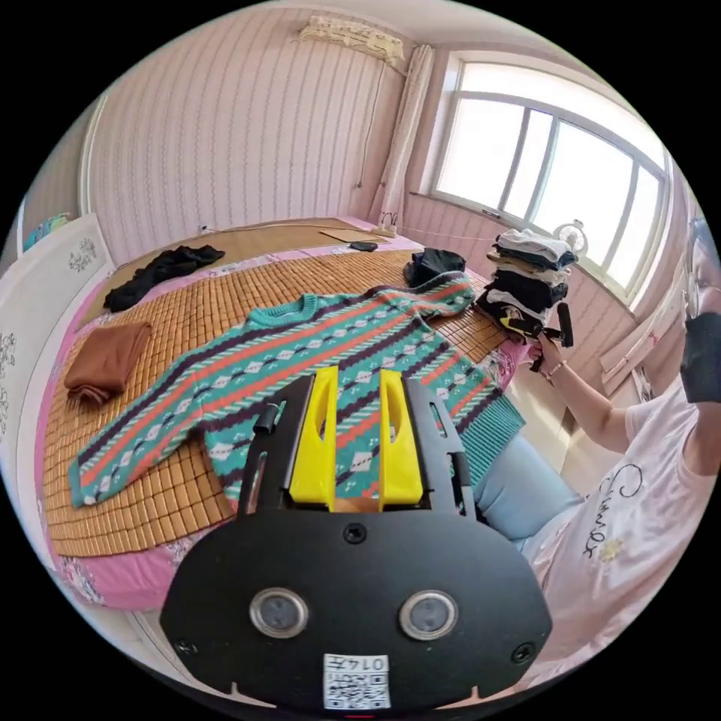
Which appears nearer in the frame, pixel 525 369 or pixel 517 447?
pixel 517 447

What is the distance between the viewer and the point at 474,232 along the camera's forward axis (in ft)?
4.831

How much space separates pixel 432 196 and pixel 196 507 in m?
2.570

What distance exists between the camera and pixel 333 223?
1547 mm

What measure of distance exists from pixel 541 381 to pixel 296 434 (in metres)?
2.097

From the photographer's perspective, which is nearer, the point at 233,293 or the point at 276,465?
the point at 276,465

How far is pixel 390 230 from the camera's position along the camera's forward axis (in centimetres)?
143.4

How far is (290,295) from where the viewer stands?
0.657m

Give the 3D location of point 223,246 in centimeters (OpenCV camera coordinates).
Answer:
(-86.0, -74.5, 99.8)

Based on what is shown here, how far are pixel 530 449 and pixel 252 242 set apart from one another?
1579 millimetres

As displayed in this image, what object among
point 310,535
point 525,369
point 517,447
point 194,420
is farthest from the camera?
point 525,369

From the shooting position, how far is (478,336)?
0.655 meters

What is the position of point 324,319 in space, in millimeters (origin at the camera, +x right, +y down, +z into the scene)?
(-109, -134, 566)

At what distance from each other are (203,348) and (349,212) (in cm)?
219.9

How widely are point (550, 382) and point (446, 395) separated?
1.807 metres

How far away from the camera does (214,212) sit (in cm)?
117.2

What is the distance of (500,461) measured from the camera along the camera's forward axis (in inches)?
14.36

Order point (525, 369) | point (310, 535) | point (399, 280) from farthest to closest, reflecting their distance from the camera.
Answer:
1. point (525, 369)
2. point (399, 280)
3. point (310, 535)

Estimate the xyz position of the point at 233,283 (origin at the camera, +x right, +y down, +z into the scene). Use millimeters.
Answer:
(-502, -326, 684)

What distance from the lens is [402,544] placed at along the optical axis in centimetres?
4.3

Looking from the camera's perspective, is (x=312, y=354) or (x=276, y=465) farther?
(x=312, y=354)

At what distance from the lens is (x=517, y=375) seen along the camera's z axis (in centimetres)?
146.6

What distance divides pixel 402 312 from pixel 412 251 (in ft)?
2.881
